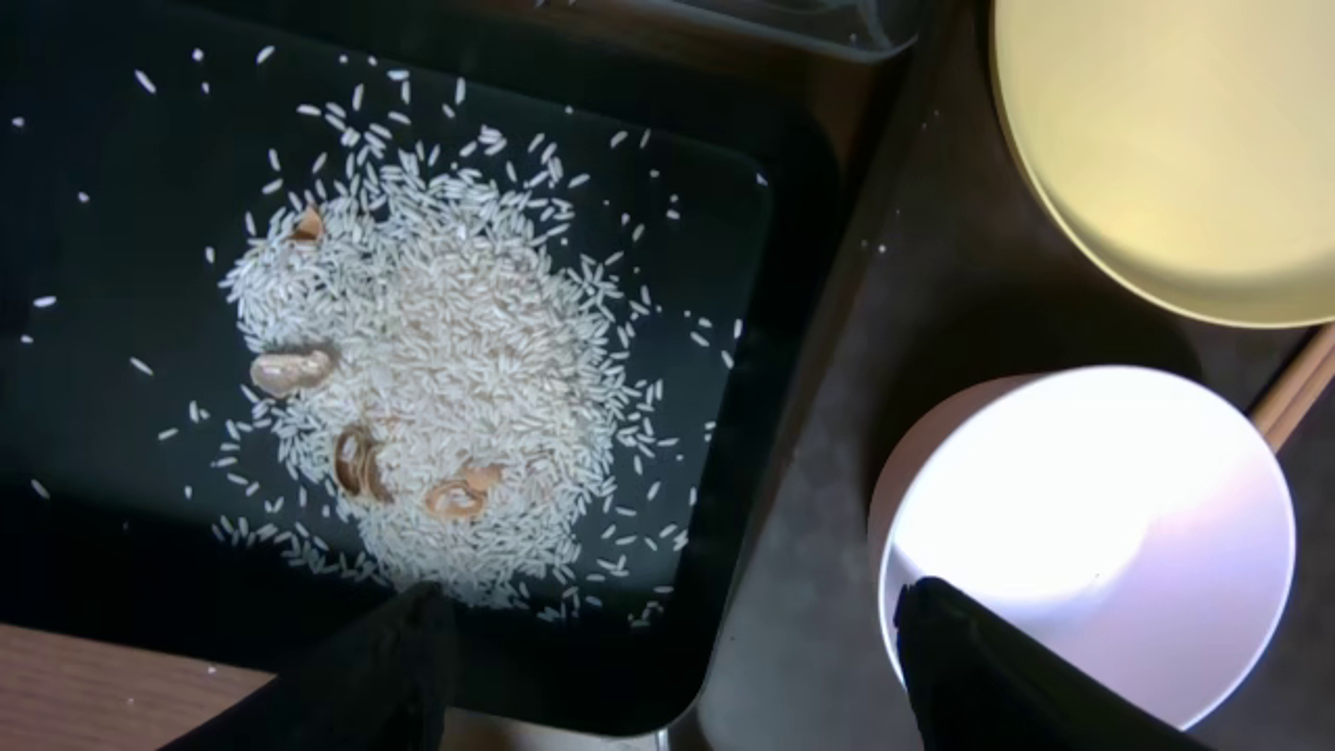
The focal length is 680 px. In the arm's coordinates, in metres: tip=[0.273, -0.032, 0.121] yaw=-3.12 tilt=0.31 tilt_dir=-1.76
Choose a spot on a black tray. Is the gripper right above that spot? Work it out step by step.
Black tray: at (122, 574)
Where the gripper would land: (644, 420)
Error right in the picture ≈ -0.164 m
Error up in the picture ≈ -0.046 m
Picture right, in the arm's axes = (cos(yaw), sin(yaw)) = (cos(-3.12), sin(-3.12)) = (-1.000, -0.022)
Picture up, in the arm's axes = (-sin(yaw), cos(yaw)) = (0.022, -1.000)
Move = error right · picture right + error up · picture up = -0.164 · (-1.000, -0.022) + (-0.046) · (0.022, -1.000) = (0.163, 0.050) m
Goal = tip + move = (0.273, -0.032) + (0.163, 0.050) = (0.436, 0.018) m
Distance to move = √(0.163² + 0.050²) = 0.170 m
Lined up (within 0.02 m)? 0.170 ≥ 0.02, so no
